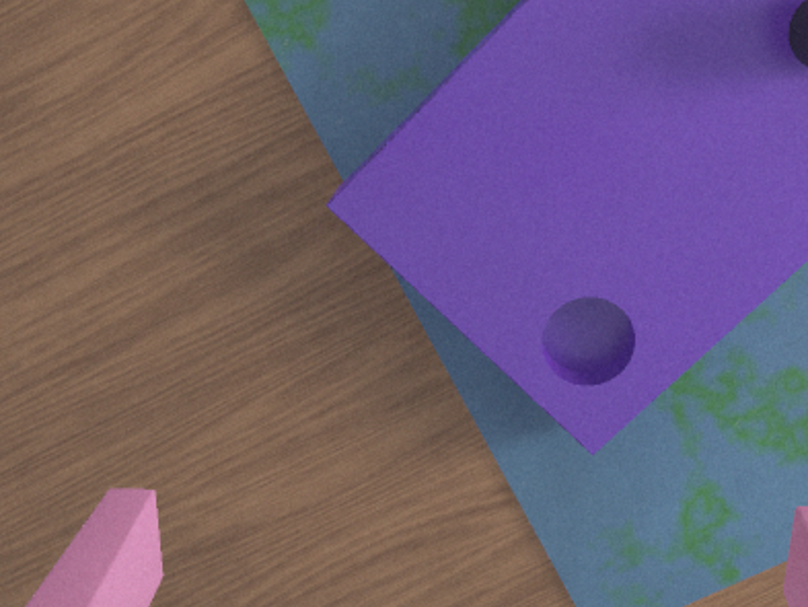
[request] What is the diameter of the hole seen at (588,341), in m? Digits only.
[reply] 0.030
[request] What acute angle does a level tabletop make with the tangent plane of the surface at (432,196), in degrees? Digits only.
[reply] 0
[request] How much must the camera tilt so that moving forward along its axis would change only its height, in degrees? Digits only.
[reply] 18
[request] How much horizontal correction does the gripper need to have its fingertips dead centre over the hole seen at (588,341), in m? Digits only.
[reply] 0.046
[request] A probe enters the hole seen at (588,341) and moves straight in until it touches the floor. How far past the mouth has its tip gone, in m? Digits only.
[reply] 0.013
